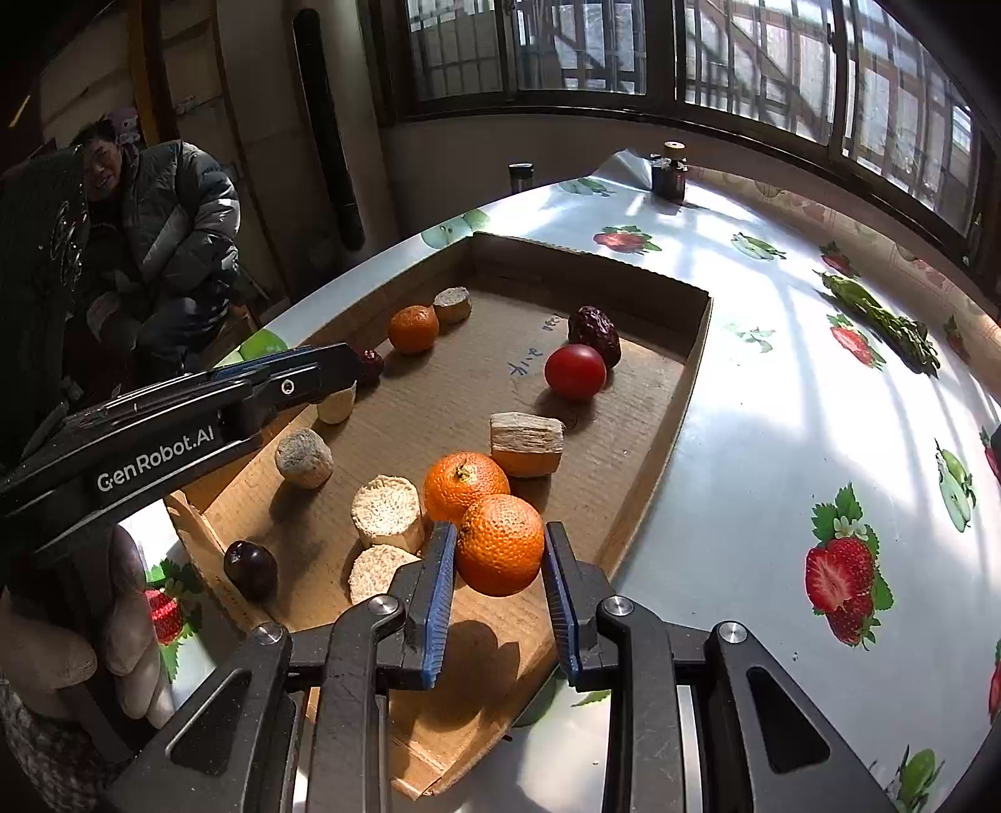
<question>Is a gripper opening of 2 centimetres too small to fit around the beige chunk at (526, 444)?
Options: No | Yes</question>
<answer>Yes</answer>
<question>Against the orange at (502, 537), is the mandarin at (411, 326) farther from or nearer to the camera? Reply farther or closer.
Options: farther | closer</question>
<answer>farther</answer>
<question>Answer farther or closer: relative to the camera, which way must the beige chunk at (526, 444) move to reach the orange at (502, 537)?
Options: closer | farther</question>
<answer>closer</answer>
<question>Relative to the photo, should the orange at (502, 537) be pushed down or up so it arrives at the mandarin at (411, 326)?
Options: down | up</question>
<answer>up</answer>
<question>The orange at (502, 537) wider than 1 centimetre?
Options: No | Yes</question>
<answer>Yes</answer>
